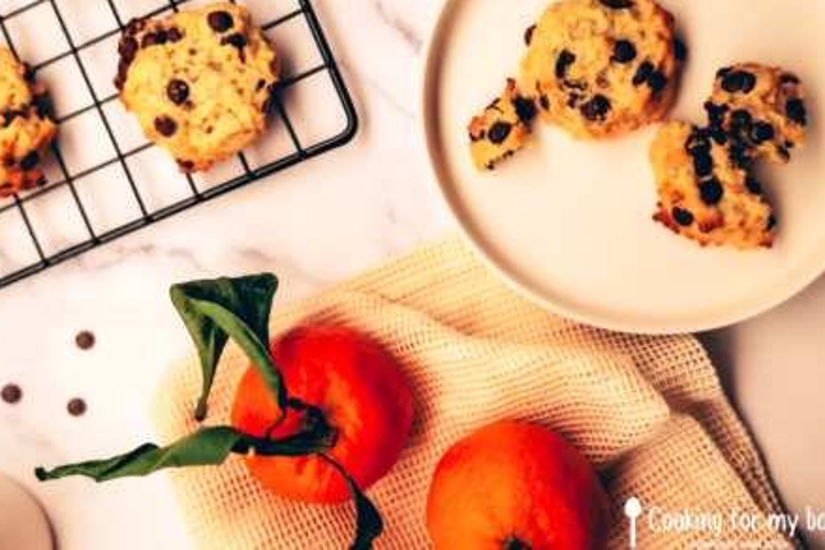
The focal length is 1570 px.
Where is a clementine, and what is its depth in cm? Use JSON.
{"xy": [342, 404], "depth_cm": 51.4}
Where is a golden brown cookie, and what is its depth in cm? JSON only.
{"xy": [198, 81], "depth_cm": 55.3}
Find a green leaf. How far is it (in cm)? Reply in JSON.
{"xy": [194, 453], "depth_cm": 47.9}
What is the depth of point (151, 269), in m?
0.591
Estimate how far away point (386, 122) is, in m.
0.581
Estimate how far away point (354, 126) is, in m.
0.567
